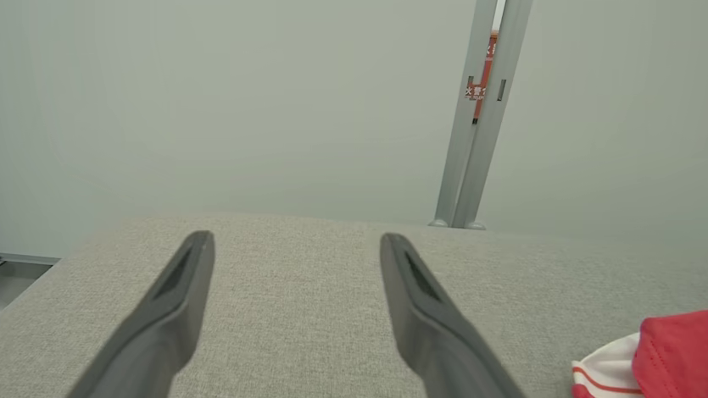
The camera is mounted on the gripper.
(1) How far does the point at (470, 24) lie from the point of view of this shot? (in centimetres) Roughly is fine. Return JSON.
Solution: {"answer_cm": 69}
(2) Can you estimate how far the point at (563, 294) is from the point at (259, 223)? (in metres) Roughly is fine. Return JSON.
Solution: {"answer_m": 0.30}
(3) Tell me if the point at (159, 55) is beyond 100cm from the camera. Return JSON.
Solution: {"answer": false}
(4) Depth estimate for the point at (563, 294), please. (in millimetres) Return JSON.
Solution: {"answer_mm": 382}
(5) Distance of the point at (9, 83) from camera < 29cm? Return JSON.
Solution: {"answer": false}
